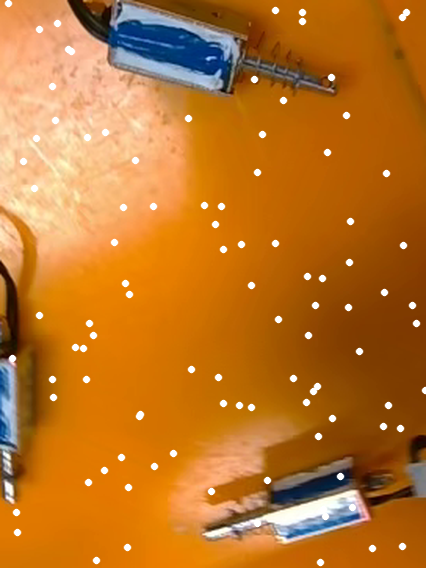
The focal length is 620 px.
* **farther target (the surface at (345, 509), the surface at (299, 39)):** The surface at (345, 509).
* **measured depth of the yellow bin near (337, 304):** 172 millimetres.
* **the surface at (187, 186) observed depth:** 165 millimetres.
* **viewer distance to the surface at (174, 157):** 162 millimetres.
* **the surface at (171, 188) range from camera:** 165 millimetres.
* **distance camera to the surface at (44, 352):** 182 millimetres.
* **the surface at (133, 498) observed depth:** 197 millimetres.
